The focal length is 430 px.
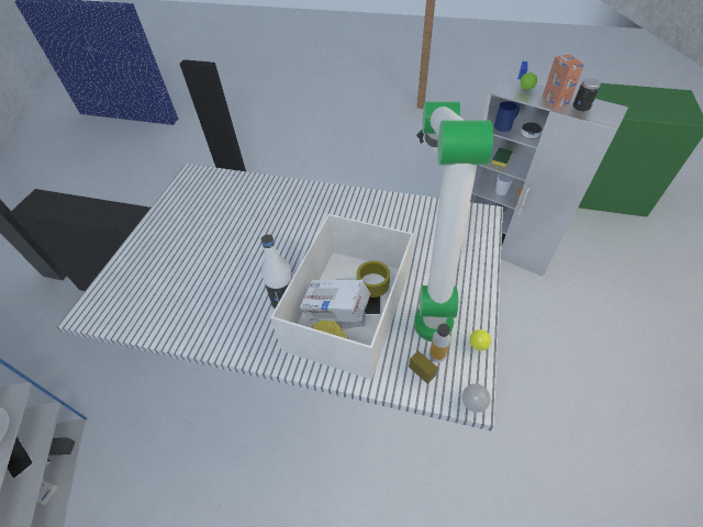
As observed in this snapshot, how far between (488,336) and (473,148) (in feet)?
1.785

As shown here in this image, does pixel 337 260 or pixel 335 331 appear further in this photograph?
pixel 337 260

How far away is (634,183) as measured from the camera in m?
2.461

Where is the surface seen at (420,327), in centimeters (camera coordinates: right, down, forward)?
(18.7, 17.5, 115.8)

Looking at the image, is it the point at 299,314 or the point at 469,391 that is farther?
the point at 299,314

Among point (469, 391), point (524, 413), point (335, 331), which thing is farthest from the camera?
point (524, 413)

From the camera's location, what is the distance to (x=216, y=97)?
2.106m

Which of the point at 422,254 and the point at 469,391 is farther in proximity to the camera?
the point at 422,254

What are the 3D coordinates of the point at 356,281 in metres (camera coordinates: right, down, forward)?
(0.013, 0.048, 1.120)

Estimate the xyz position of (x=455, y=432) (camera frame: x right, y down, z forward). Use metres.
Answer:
(0.450, 0.731, 1.843)

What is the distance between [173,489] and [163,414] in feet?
1.096

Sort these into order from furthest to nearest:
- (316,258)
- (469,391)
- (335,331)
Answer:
(316,258), (335,331), (469,391)

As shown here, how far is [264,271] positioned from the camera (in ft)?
3.577

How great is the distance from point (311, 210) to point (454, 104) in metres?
0.628

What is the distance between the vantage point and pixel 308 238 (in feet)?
4.698

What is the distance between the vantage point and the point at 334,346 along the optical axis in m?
1.033

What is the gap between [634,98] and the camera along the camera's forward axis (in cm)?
231.4

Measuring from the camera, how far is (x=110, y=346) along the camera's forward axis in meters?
2.177

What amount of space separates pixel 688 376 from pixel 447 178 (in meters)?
1.897

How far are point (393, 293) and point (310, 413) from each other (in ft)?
3.456

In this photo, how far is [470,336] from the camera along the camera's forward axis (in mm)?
1133

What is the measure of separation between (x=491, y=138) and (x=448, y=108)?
1.219 feet

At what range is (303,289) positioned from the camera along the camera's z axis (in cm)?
120.1
